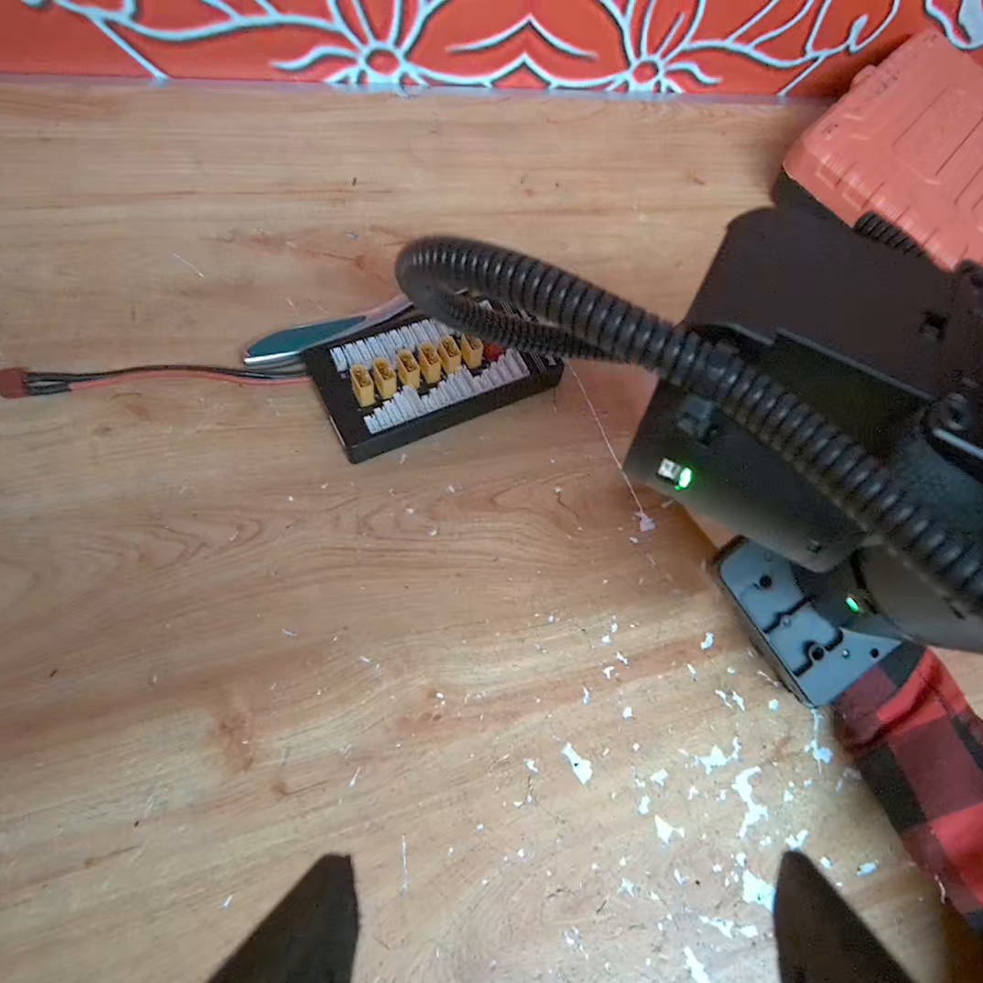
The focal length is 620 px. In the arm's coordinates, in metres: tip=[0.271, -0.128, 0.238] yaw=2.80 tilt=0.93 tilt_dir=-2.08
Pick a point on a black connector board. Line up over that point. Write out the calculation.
Black connector board: at (473, 388)
Where the gripper would land: (460, 861)
Gap right in the picture ≈ -0.009 m, after correcting for the viewing angle (in raw pixels, the point is right of the landing spot)
Gap up in the picture ≈ 0.238 m
Picture right, in the arm's axes = (cos(yaw), sin(yaw)) = (cos(2.80), sin(2.80)) = (-0.942, 0.335)
Picture up, in the arm's axes = (-sin(yaw), cos(yaw)) = (-0.335, -0.942)
Move = gap right × picture right + gap up × picture up = -0.009 × (-0.942, 0.335) + 0.238 × (-0.335, -0.942) = (-0.071, -0.227) m
New position = tip + move = (0.271, -0.128) + (-0.071, -0.227) = (0.200, -0.355) m
Distance to move = √((-0.071)² + (-0.227)²) = 0.238 m
Lined up to begin with (within 0.02 m)? 0.238 ≥ 0.02, so no
